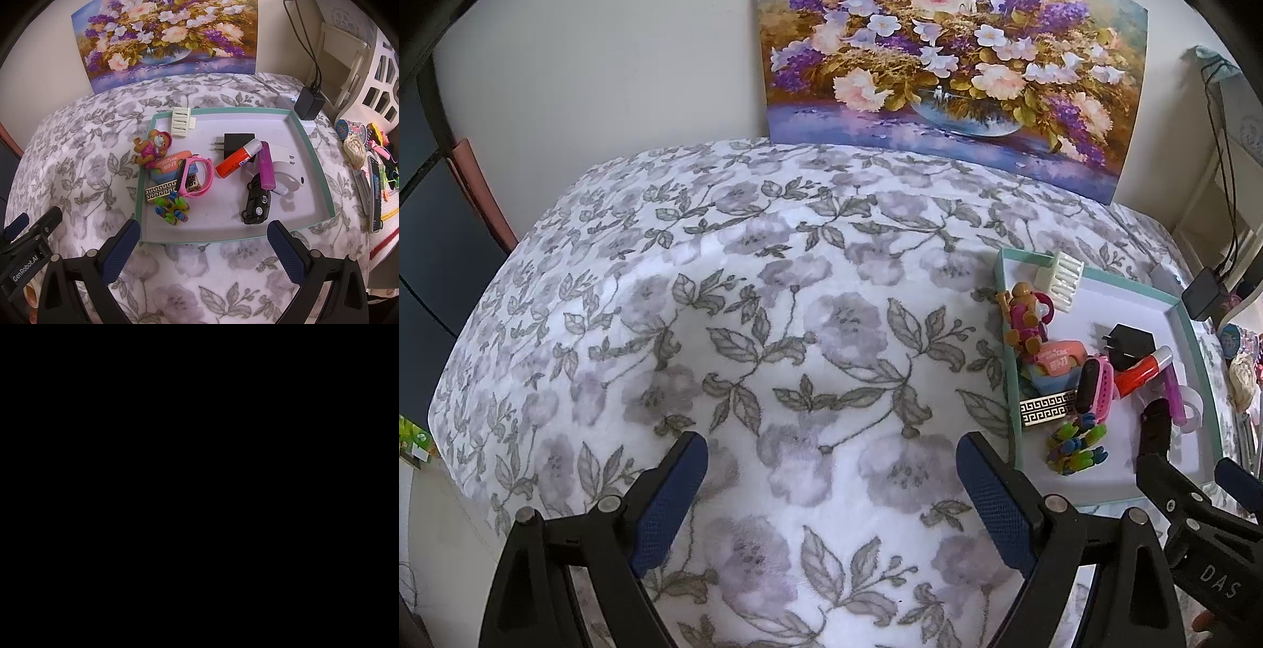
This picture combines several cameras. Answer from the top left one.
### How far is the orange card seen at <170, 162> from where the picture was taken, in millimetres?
228 millimetres

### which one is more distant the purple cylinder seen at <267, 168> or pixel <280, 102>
pixel <280, 102>

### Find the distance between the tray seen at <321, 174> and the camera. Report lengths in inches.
7.9 inches

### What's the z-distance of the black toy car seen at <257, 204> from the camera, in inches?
7.2 inches

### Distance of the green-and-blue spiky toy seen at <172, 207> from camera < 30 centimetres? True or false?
true

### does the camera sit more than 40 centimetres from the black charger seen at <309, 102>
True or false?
false

